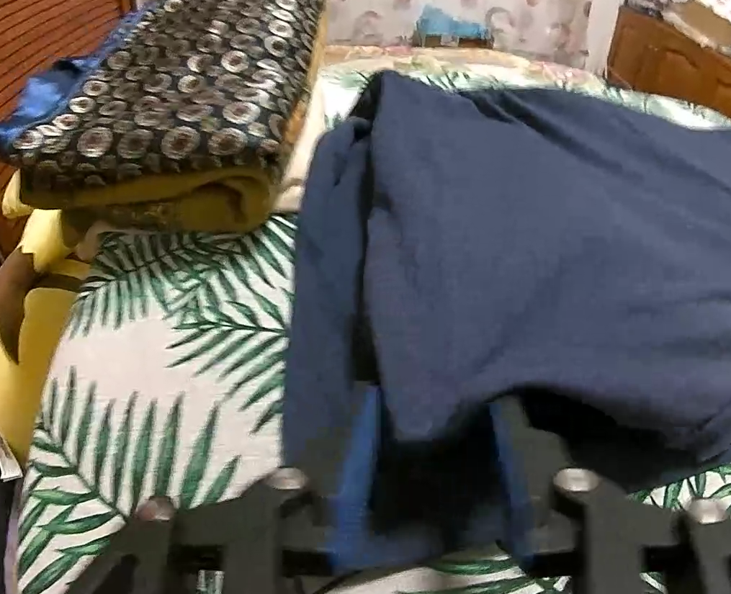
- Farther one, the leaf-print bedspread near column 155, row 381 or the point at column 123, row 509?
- The leaf-print bedspread near column 155, row 381 is farther.
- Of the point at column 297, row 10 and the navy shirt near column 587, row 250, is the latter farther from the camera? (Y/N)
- N
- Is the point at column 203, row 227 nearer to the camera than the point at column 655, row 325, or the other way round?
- Looks like the point at column 655, row 325.
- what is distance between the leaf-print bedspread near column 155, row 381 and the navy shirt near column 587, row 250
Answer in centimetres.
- Just about 21.3 cm.
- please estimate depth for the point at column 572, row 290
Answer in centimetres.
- The point at column 572, row 290 sits about 18.5 cm away.
